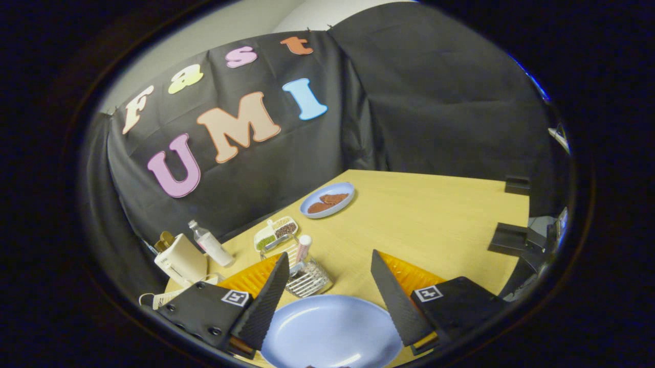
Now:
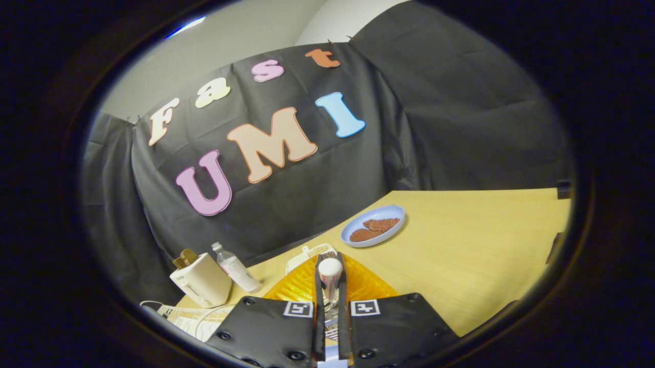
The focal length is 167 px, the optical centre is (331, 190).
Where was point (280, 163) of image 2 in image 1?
[246, 144]
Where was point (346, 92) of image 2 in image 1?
[313, 78]
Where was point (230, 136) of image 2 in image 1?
[199, 119]
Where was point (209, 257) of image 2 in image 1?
[184, 237]
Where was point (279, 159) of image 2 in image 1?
[245, 140]
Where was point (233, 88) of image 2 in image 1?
[205, 73]
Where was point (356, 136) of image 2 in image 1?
[318, 119]
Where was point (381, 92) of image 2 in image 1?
[347, 79]
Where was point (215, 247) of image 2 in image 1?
[191, 225]
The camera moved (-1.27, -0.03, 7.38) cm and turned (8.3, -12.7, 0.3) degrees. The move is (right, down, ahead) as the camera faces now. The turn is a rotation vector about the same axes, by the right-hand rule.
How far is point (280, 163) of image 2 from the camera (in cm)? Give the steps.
Same point in image 1: (246, 144)
Lens distortion: too large to triangulate
Depth by eye ≈ 75.7 cm
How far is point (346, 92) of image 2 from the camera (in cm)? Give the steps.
Same point in image 1: (313, 78)
Lens distortion: too large to triangulate
Depth by eye ≈ 80.9 cm
